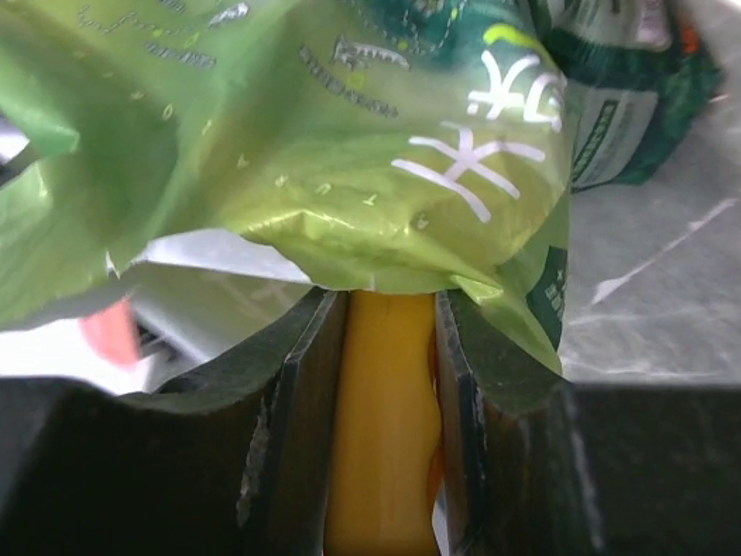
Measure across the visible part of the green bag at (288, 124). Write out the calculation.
Actual size ≈ 22.0 cm
Endpoints: (14, 124), (688, 124)
Apparent size = 688 - 14 = 674 px
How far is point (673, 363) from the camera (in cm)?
25.8
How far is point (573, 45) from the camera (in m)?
0.167
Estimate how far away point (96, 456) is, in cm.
3.7
